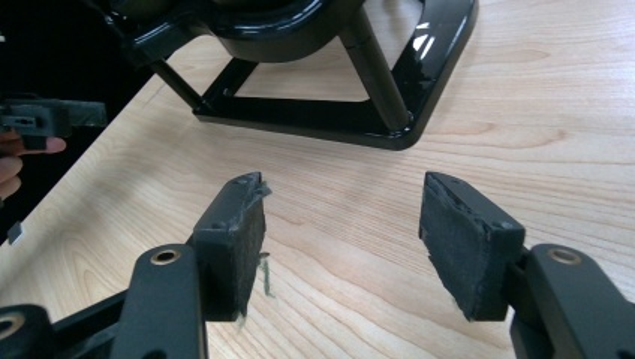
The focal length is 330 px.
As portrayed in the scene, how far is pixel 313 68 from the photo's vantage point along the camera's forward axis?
31.3 cm

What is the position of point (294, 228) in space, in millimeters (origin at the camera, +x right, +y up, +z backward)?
(-15, -32, -214)

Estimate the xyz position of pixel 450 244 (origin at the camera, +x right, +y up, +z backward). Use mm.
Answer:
(35, -17, -86)

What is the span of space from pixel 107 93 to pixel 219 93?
342mm

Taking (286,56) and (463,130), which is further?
(463,130)

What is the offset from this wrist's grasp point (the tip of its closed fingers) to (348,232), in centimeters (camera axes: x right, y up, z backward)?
(1.0, -2.5, -8.0)

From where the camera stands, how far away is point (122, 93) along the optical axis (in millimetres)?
590

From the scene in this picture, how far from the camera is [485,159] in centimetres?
17.5

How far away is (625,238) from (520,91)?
9.5cm

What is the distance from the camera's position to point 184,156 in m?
0.342

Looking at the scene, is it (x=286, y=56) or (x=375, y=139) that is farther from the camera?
(x=375, y=139)

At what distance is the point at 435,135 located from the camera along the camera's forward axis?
200mm

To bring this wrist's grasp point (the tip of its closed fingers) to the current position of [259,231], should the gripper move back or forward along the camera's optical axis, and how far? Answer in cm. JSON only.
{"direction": "back", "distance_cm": 1.9}

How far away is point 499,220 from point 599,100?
0.146 m

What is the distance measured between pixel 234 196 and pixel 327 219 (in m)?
0.125

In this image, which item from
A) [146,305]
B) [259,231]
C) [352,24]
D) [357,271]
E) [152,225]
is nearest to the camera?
[146,305]

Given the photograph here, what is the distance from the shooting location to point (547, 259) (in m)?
0.064

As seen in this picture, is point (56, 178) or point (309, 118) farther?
point (56, 178)

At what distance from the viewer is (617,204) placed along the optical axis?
0.135 metres

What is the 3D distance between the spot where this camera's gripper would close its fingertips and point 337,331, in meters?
0.086

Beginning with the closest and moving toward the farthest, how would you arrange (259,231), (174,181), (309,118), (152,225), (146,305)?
(146,305) → (259,231) → (309,118) → (152,225) → (174,181)

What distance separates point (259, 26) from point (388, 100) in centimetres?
7.9

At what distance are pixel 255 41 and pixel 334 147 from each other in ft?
0.336

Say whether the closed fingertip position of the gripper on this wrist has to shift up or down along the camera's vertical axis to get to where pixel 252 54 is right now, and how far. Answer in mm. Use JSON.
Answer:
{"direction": "up", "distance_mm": 70}

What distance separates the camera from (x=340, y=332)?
16.2 cm

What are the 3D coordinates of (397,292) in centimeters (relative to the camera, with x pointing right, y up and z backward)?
(4.0, -5.6, -15.9)

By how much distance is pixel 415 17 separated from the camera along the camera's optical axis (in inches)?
10.98
